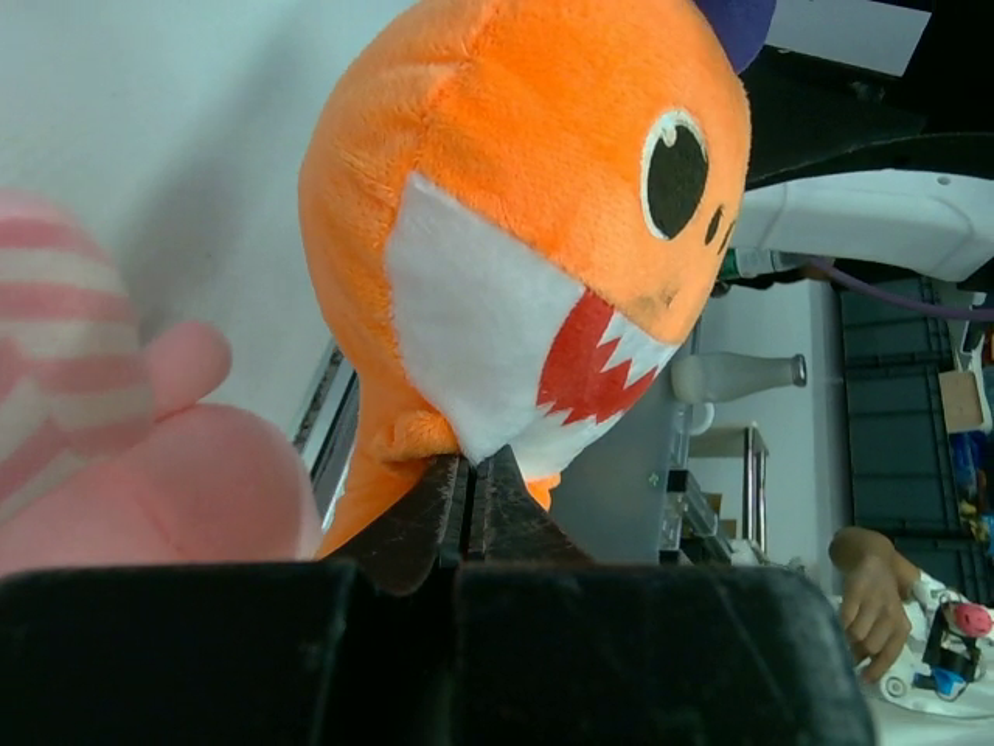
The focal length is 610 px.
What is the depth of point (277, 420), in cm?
29.5
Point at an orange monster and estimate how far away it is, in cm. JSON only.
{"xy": [522, 174], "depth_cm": 10.1}
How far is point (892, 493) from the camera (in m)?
2.216
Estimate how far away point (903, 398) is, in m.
2.299
